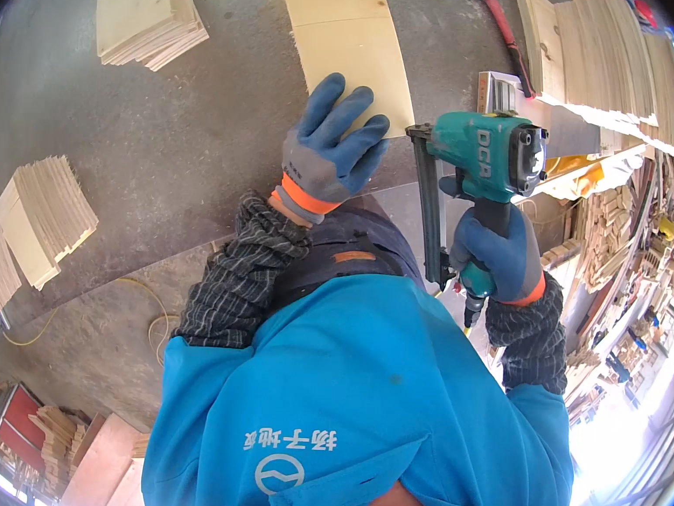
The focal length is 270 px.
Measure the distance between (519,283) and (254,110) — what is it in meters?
0.46

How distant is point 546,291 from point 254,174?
0.48 meters

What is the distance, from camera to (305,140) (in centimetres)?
26.3

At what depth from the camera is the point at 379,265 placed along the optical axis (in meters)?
0.39

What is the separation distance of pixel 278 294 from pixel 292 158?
18.2 cm

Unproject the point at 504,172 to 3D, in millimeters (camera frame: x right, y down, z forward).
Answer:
(124, -61, 166)

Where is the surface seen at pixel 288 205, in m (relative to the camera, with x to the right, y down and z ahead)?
(-0.058, -0.057, 0.318)

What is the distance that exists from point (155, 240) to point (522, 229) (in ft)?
2.01

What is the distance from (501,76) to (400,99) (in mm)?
393

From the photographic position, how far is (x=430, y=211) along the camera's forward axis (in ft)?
1.01

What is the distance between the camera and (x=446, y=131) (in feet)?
0.67

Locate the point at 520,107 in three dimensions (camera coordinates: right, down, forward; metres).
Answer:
(0.447, -0.358, 0.472)

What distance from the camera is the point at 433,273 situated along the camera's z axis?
1.164ft

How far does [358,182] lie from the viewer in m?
0.30

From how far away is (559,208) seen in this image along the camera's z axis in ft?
5.44

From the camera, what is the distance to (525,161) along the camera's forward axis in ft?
0.50

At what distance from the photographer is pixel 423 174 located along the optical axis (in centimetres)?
28.3

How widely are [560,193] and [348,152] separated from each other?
5.816 feet
